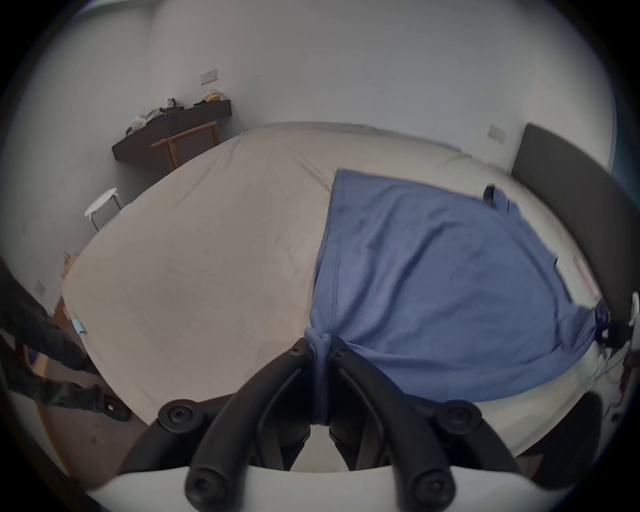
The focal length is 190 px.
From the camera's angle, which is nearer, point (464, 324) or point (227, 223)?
point (464, 324)

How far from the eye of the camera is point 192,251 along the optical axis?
0.26 m

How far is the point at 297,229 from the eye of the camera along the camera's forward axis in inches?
11.52

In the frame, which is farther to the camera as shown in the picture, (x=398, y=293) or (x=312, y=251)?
(x=312, y=251)

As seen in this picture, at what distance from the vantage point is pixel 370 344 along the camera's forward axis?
0.17 metres

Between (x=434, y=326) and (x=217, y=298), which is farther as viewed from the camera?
(x=217, y=298)

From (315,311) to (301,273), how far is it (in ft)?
0.19

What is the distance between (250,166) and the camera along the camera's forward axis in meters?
0.49

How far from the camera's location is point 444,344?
164 mm

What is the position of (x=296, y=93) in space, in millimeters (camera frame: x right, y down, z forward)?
(-160, -1103, 956)

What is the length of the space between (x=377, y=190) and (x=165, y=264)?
0.43 m

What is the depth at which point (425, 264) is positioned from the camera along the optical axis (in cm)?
24.5

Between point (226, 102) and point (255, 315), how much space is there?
1570mm

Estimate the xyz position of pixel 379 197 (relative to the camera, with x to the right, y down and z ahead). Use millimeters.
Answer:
(121, -121, 366)

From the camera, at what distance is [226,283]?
0.22m

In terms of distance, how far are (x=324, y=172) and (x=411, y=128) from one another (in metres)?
1.04

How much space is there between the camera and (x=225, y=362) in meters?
0.16

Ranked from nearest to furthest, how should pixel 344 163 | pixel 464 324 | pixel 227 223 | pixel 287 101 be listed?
1. pixel 464 324
2. pixel 227 223
3. pixel 344 163
4. pixel 287 101

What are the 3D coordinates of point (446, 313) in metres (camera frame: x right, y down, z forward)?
(0.153, 0.069, 0.191)

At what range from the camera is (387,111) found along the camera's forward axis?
0.95m

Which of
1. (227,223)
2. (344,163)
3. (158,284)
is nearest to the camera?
(158,284)

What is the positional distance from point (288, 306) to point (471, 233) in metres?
0.37

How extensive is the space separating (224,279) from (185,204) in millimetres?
270
